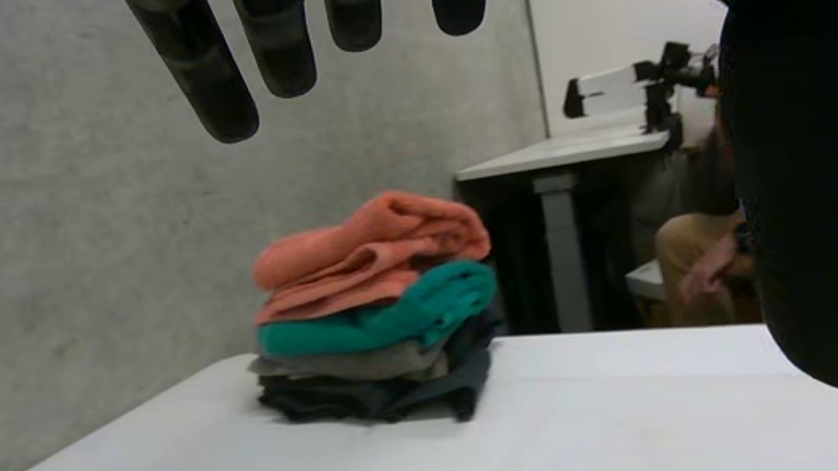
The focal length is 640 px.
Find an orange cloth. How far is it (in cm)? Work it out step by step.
Position in the image: (324, 271)
Opposite edges: (267, 300), (470, 209)
Size in pixels = √((470 − 267)² + (300 − 209)²) = 222 px
Physical size ≈ 22.9 cm
Depth = focal length × physical size ÷ size in pixels = 640 × 22.9 ÷ 222 = 66.0 cm
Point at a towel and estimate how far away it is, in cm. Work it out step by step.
Position in the image: (456, 291)
Opposite edges: (285, 356), (496, 285)
Size in pixels = √((496 − 285)² + (356 − 285)²) = 223 px
Physical size ≈ 23.4 cm
Depth = focal length × physical size ÷ size in pixels = 640 × 23.4 ÷ 223 = 67.2 cm
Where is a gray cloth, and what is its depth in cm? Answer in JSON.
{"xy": [403, 360], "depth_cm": 59.2}
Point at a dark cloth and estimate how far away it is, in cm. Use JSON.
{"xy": [306, 400], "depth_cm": 64.5}
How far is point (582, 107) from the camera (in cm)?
195.4
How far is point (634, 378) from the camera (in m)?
0.602
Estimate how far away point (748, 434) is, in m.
0.473
